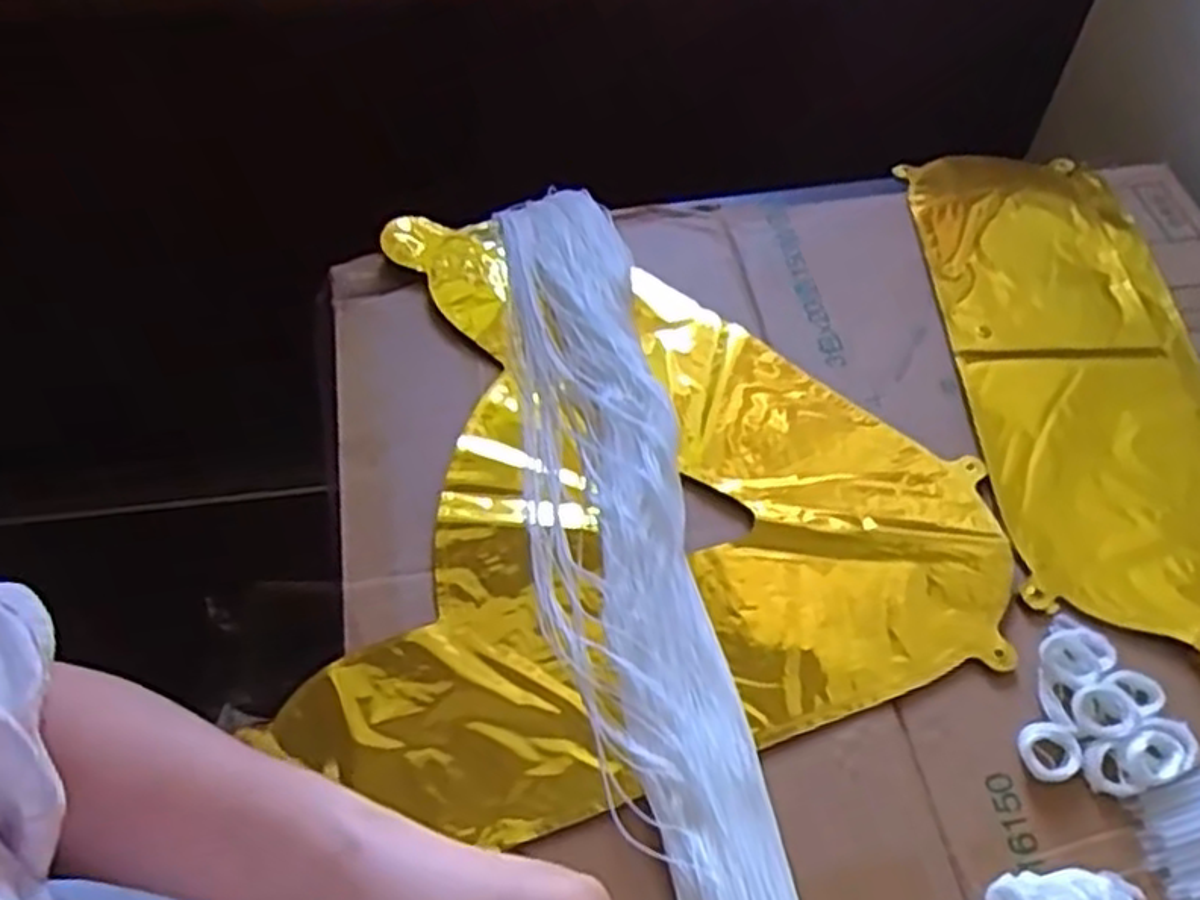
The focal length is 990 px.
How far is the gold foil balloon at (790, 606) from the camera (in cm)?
51.0
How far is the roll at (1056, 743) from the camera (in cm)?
43.9
